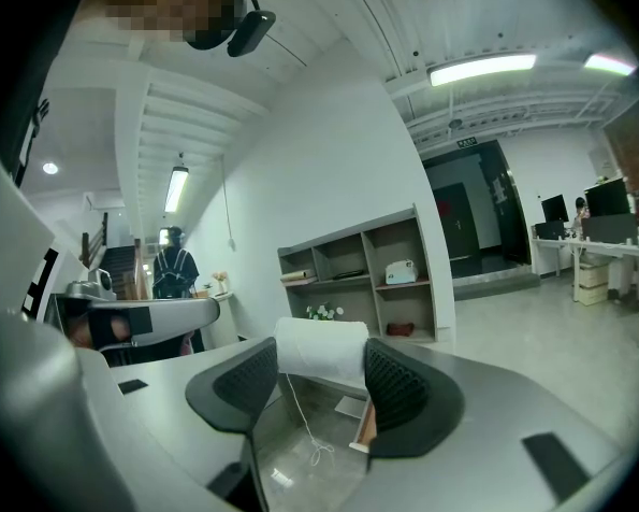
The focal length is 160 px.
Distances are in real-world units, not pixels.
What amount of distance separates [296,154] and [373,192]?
645 mm

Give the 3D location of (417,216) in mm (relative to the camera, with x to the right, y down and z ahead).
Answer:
(381, -155, 561)

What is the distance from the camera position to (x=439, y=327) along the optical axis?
619mm

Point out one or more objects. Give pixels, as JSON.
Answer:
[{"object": "drawer", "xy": [359, 425]}]

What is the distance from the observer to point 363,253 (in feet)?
2.75

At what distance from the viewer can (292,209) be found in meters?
1.11

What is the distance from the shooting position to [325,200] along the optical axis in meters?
0.94

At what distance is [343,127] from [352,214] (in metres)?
0.55

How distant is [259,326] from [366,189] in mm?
1613

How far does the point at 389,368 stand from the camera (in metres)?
0.07

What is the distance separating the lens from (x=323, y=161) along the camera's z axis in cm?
91.6

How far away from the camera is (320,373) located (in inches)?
3.97

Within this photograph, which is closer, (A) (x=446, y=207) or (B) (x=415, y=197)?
(B) (x=415, y=197)

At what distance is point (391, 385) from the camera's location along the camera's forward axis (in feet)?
0.23

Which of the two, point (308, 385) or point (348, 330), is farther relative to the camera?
point (308, 385)

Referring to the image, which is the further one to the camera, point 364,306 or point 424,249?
point 364,306

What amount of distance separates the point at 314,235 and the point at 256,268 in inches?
29.73

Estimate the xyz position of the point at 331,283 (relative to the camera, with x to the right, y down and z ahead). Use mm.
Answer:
(72, 169, 982)
